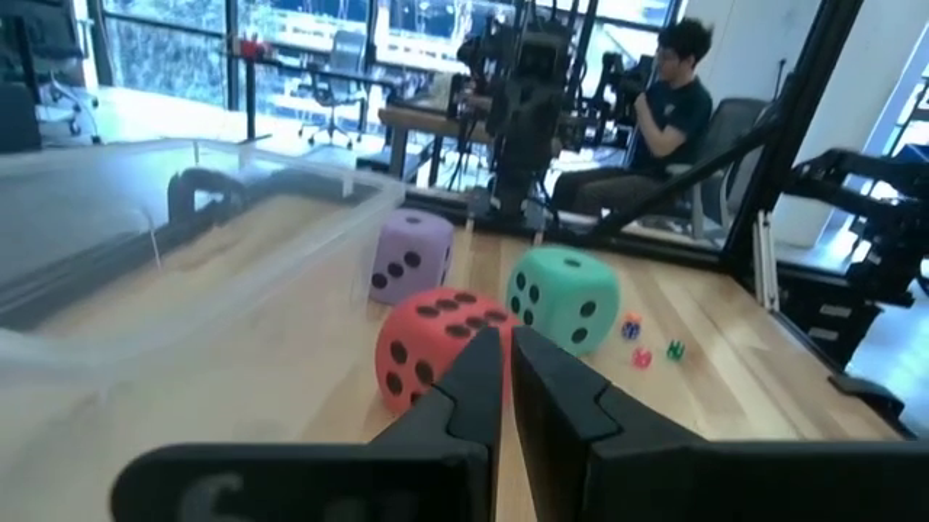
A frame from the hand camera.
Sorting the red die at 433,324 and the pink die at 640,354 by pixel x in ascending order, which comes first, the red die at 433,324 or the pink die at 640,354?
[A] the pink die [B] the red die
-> B
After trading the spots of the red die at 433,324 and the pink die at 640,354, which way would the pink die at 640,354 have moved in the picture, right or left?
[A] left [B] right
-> A
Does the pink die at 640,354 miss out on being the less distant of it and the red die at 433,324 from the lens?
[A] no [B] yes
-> B
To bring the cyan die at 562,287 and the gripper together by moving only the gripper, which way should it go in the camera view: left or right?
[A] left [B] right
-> B
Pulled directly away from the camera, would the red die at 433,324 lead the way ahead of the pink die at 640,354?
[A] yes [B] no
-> B
